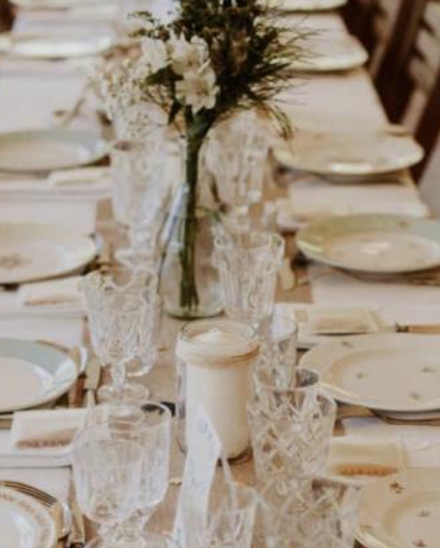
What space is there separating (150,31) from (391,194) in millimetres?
975

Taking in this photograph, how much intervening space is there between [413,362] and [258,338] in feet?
1.17

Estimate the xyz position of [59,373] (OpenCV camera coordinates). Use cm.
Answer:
(-23, 14, 224)

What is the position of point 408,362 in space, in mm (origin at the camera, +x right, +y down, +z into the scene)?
(272, 129, 2298)

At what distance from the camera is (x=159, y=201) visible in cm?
265

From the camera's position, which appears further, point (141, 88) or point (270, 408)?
point (141, 88)

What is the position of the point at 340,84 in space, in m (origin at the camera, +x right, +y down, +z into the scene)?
(0.30, -0.48, 4.01)

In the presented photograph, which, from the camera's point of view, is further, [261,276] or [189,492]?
[261,276]

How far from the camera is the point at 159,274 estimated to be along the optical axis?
96.7 inches

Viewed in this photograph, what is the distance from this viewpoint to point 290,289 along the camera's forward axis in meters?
2.61

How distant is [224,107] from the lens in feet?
7.65

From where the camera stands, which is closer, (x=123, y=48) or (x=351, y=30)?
(x=123, y=48)

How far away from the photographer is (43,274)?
8.58 ft

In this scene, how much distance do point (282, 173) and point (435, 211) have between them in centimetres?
205

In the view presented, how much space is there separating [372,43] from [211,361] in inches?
141

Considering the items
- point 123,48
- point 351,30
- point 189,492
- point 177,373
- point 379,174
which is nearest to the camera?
point 189,492

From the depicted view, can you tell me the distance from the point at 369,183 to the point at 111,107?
90cm

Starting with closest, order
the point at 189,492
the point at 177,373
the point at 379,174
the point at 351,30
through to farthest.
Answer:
the point at 189,492 → the point at 177,373 → the point at 379,174 → the point at 351,30

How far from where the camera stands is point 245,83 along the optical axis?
2311mm

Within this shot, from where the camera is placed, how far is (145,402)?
6.22ft

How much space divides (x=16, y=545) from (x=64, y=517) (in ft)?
0.25

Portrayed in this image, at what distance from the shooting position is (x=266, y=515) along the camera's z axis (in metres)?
1.59

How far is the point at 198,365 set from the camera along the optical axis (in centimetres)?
195
